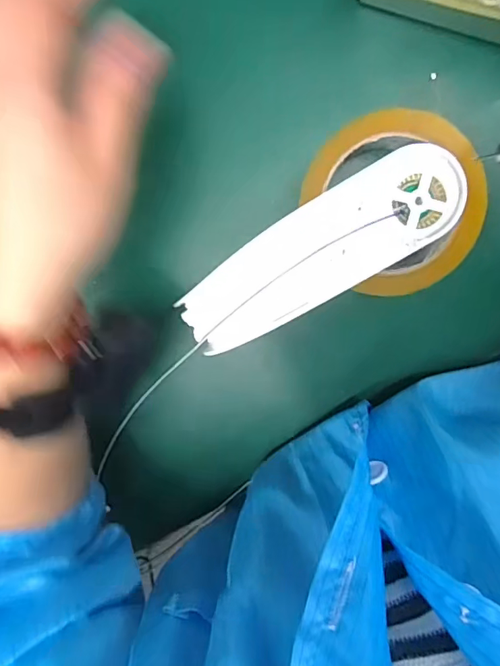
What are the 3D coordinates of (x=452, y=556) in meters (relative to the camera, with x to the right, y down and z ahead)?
(0.094, 0.103, 0.216)

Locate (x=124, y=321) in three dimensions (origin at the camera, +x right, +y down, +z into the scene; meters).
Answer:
(-0.091, -0.008, 0.341)

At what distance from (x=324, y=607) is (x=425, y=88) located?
30.0 centimetres

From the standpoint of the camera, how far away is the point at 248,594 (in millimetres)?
228

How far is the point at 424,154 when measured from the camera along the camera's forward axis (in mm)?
244

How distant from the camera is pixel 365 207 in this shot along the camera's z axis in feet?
0.812

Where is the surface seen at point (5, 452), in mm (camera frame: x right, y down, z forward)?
(-126, 62, 242)

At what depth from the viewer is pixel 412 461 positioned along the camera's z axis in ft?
0.893

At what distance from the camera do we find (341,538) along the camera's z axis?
0.689 feet

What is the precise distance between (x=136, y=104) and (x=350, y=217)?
0.119 m

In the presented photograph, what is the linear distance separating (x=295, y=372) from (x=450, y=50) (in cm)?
23.1

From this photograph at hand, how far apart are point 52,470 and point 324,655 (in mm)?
175

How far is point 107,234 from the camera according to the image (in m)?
0.217

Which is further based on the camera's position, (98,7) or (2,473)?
(2,473)

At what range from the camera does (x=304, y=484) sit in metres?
0.292

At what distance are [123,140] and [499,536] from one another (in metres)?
0.242

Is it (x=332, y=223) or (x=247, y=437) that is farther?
(x=247, y=437)

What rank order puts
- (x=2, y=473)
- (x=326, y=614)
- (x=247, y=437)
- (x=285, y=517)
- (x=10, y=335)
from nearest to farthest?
(x=326, y=614) → (x=10, y=335) → (x=2, y=473) → (x=285, y=517) → (x=247, y=437)

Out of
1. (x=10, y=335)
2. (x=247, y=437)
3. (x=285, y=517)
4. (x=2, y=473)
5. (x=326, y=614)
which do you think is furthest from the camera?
(x=247, y=437)

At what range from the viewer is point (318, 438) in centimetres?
32.5

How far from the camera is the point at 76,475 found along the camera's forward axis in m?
0.289

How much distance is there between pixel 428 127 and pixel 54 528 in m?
0.316

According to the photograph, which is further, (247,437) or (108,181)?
(247,437)
